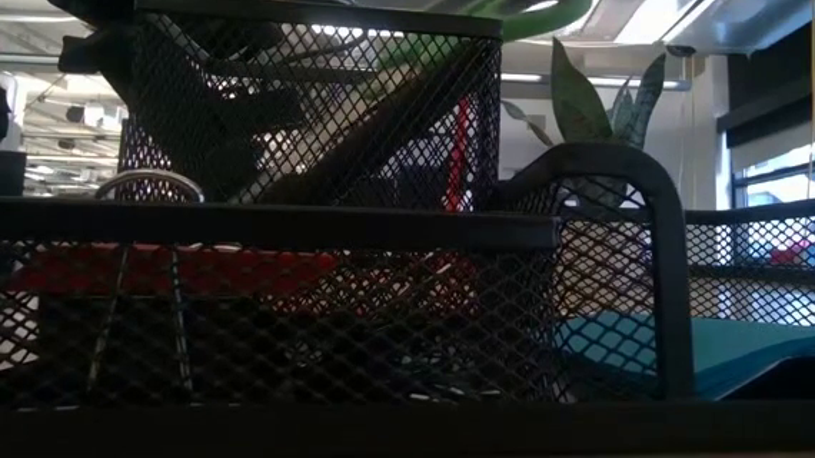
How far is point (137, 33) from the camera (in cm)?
33.6
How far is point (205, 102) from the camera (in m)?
0.359
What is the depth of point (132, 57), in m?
0.335
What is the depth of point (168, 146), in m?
0.354
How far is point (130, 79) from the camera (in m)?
0.337
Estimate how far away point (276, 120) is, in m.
0.380
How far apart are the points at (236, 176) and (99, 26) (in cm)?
19.3
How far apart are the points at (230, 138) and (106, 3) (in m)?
0.158
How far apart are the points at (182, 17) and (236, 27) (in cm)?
3.5
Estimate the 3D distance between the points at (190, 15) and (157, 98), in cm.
6.5
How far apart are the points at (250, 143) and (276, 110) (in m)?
0.079
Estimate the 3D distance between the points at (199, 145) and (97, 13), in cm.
12.3
